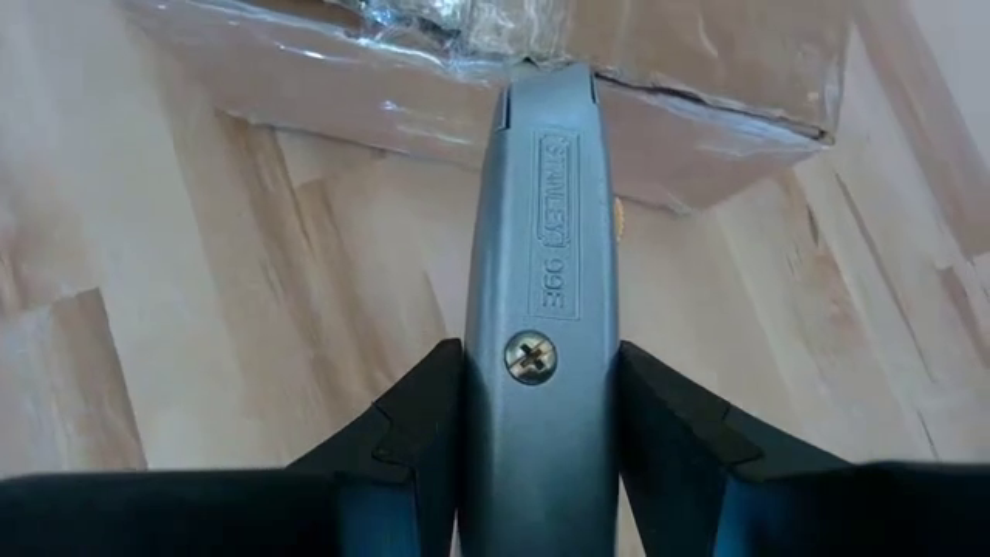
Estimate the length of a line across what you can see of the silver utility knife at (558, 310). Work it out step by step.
Real size: about 2.8 cm
Opposite edges: (469, 310), (616, 311)
Apparent size = sqrt((616 - 469)^2 + (311 - 310)^2) = 147 px
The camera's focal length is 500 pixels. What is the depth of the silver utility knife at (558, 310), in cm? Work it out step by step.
Depth = focal length * real size / apparent size = 500 * 2.8 / 147 = 9.5 cm
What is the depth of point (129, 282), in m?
0.216
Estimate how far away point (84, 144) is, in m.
0.224
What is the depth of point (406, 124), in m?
0.194
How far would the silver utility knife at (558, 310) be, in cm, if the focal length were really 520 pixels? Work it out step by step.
Depth = focal length * real size / apparent size = 520 * 2.8 / 147 = 9.9 cm
